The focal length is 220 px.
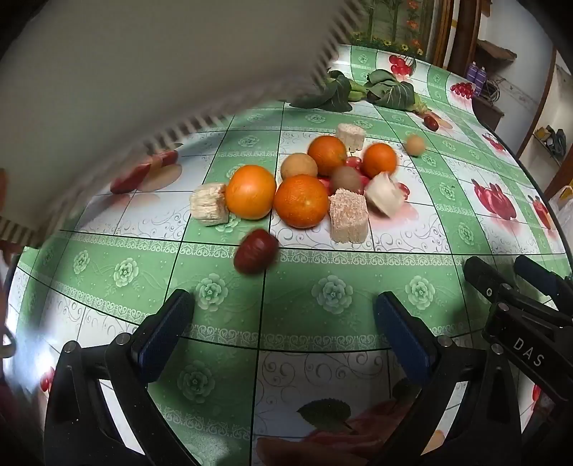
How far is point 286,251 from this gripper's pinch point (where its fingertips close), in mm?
25

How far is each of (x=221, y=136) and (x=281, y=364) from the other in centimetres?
21.4

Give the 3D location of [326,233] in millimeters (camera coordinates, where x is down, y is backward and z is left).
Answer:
(-1, -141, -28)

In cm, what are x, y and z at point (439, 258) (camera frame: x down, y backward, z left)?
(1.7, -12.9, -11.1)

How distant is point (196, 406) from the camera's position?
0.078 meters

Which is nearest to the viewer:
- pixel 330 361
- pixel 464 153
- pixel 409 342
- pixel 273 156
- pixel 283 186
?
pixel 409 342

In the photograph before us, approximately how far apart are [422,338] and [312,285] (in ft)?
0.222

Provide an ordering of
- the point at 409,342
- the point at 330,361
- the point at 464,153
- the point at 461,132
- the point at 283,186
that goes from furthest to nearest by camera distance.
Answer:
1. the point at 461,132
2. the point at 464,153
3. the point at 283,186
4. the point at 330,361
5. the point at 409,342

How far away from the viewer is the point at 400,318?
82 mm

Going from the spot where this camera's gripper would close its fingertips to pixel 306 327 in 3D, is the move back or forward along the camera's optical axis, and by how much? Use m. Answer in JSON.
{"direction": "back", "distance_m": 0.024}

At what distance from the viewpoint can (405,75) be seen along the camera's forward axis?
35.3 cm

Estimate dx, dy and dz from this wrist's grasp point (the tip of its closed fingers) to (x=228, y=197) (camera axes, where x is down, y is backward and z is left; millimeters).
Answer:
(-57, 0, 34)

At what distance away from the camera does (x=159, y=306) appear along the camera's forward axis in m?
0.110

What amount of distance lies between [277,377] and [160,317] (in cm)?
6.2

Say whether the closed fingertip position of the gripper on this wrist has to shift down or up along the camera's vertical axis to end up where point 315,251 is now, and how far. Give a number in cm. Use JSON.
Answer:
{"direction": "up", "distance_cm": 2.5}

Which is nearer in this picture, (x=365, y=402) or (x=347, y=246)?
(x=365, y=402)

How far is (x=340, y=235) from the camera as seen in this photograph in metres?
0.132

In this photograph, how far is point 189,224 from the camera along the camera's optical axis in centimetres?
14.4

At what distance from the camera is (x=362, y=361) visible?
95 millimetres

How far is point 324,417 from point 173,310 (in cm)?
8.8

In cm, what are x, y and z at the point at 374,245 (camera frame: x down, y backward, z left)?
(0.7, -13.6, -5.9)

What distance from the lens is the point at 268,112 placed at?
0.243 m

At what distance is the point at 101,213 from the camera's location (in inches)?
5.99

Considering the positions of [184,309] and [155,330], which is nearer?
[155,330]

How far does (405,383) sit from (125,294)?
174mm

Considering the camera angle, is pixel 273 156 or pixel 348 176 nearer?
pixel 348 176

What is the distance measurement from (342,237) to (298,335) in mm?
64
